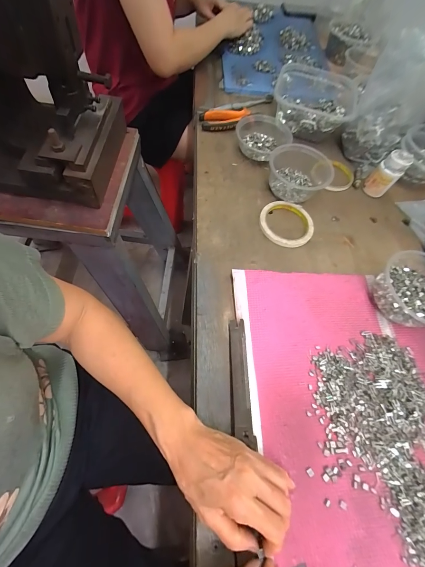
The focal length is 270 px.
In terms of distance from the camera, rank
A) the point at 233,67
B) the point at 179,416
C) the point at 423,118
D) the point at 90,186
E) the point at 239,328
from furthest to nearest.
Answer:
the point at 233,67
the point at 423,118
the point at 90,186
the point at 239,328
the point at 179,416

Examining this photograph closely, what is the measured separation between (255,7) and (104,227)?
898 millimetres

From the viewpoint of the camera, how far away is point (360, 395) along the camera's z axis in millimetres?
375

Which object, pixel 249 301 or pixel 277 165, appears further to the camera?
pixel 277 165

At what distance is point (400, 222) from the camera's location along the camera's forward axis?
545 millimetres

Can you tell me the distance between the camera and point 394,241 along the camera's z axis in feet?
1.708

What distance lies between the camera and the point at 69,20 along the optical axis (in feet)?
1.140

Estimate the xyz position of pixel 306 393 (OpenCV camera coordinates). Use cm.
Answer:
(12.2, 14.2, 36.9)

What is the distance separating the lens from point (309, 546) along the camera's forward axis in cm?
30.6

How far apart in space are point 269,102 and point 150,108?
0.343 meters

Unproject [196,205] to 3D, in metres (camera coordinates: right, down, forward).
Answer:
(-0.031, -0.147, 0.490)

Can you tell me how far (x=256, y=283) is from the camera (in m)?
0.425

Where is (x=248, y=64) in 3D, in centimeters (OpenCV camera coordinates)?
(9.6, -59.7, 70.1)

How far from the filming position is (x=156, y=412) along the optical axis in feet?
0.982

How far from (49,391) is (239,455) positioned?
28.2 centimetres

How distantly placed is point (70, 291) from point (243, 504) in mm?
290

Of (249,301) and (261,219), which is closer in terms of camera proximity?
(249,301)

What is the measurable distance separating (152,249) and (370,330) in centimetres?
96.1

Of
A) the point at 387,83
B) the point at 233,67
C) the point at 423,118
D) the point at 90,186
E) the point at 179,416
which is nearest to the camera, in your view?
the point at 179,416

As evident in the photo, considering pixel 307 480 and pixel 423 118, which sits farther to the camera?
pixel 423 118

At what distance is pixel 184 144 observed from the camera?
80.1 cm

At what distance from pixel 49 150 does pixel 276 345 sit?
0.470 meters

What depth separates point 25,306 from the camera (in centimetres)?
24.6
